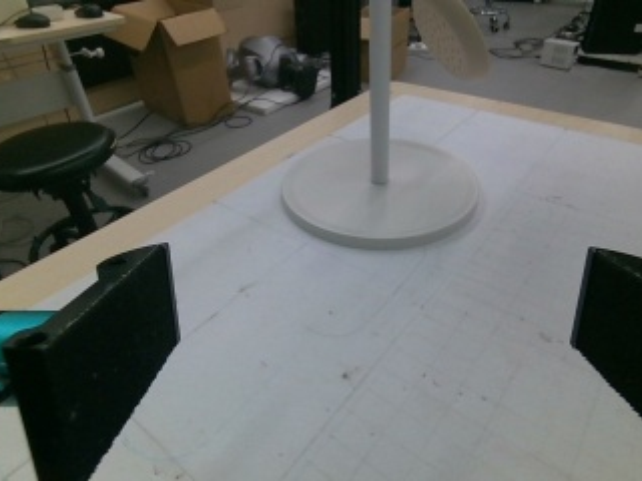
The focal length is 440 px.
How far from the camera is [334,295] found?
1.153ft

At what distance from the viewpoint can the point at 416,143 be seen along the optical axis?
533 mm

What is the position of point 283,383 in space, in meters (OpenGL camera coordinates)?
(-0.024, -0.095, -0.288)

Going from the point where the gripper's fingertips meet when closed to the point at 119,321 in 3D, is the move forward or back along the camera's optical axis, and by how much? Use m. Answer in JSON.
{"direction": "back", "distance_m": 0.041}

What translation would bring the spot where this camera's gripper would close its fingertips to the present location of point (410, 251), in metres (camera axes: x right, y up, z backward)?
(0.068, -0.004, -0.279)

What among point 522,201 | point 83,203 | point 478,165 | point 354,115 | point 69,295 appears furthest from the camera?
point 83,203

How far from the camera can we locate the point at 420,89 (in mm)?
772

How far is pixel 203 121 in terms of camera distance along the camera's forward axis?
2.174 meters

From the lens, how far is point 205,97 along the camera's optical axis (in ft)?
6.944

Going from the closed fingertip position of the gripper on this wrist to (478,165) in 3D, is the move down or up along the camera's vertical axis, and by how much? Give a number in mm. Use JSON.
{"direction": "up", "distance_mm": 95}

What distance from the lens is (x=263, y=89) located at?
240.0 centimetres

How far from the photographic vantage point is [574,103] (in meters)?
2.189

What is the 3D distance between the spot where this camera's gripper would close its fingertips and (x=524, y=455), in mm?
201

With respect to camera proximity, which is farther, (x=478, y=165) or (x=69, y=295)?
(x=478, y=165)

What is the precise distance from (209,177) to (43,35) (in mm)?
1051

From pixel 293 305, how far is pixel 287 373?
64 mm

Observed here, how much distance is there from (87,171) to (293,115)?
1334mm

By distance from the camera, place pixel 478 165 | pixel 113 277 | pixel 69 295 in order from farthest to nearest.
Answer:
pixel 478 165
pixel 69 295
pixel 113 277

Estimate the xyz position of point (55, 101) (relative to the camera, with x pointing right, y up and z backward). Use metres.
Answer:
(-0.985, 0.517, -1.614)

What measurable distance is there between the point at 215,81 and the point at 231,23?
74.2 cm

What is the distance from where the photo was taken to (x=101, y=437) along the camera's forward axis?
66mm

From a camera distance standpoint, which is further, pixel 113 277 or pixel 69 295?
pixel 69 295

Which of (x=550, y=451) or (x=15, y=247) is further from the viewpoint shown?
(x=15, y=247)

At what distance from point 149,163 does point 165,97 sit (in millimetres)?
468

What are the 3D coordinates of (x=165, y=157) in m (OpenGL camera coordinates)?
(-0.676, 0.363, -1.899)

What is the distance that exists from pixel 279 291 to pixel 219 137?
5.948ft

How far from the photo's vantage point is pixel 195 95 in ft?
6.807
